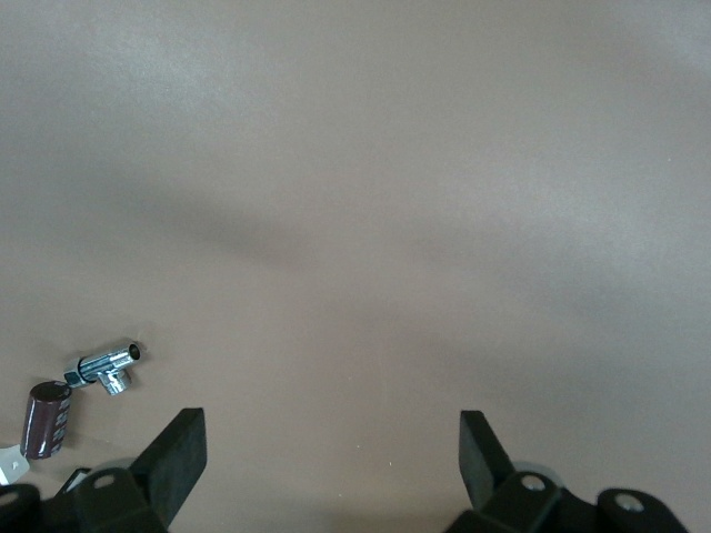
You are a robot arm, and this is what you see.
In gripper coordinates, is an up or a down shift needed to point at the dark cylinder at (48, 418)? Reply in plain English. To aim directly at the dark cylinder at (48, 418), the end effector must shift, in its own frame, down.
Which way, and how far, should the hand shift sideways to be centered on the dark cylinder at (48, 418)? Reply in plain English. 0.253 m to the left to line up with the dark cylinder at (48, 418).
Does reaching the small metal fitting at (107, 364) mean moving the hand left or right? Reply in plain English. Pretty sure it's left.
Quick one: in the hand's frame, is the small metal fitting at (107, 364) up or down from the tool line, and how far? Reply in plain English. The up/down move of the end effector in its own frame that lines it up with the small metal fitting at (107, 364) is 0.032 m down.
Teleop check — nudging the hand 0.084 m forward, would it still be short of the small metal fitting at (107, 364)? yes
